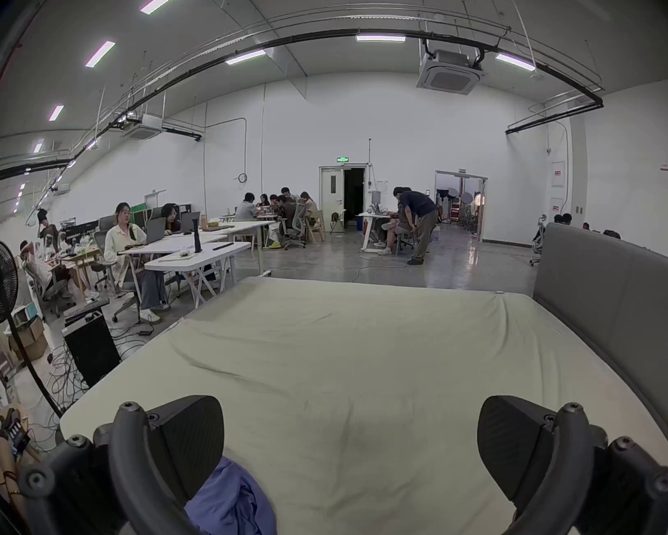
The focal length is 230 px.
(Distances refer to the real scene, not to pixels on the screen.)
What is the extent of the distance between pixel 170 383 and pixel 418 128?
25.232 ft

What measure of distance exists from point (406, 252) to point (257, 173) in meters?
5.607

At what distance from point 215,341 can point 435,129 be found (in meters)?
7.612

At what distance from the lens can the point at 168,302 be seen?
218.5 centimetres

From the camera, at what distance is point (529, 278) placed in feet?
10.711

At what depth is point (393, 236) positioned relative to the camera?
427.1 cm

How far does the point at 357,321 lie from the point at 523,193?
806.9 cm

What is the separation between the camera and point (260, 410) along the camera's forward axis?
520 mm

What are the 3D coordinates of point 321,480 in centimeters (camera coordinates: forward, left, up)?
(33.9, 3.3, -42.4)

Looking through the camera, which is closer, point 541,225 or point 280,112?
point 541,225

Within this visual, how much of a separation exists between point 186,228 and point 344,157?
18.294ft

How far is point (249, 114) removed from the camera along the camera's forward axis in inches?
266.04

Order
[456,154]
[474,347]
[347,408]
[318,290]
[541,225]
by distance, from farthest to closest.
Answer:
[456,154], [541,225], [318,290], [474,347], [347,408]

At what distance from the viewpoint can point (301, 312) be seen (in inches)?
42.32

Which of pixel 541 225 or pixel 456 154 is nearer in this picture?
pixel 541 225

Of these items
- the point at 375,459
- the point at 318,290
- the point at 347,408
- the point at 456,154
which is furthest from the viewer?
the point at 456,154

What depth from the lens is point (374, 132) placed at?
6.277 m

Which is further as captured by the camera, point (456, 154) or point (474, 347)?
point (456, 154)

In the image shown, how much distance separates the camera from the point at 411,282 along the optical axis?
9.936 feet

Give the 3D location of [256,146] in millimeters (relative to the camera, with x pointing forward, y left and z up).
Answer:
(7032, 2643, 4119)

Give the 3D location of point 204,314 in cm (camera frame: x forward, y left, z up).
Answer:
(103.4, 64.4, -22.4)

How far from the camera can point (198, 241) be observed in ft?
4.181

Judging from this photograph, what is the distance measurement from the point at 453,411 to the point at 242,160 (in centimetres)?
864.9
